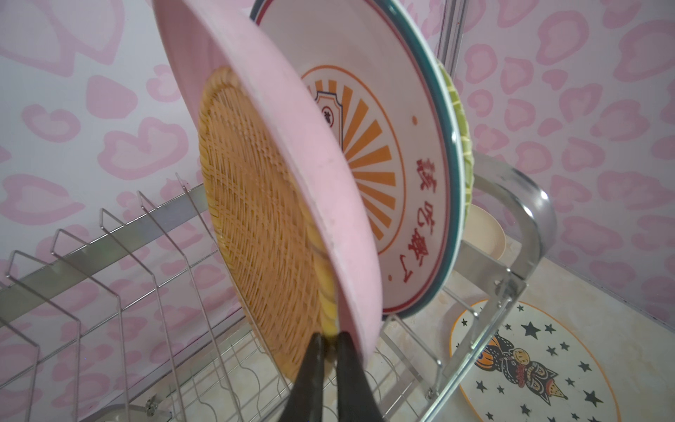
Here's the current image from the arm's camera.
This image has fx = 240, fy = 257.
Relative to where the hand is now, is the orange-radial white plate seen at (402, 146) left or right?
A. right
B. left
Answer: A
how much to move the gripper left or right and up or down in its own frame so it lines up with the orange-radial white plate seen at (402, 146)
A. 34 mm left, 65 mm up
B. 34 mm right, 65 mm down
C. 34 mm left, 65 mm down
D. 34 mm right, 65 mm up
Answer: D
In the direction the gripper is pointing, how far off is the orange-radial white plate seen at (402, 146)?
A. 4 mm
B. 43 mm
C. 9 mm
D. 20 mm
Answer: B
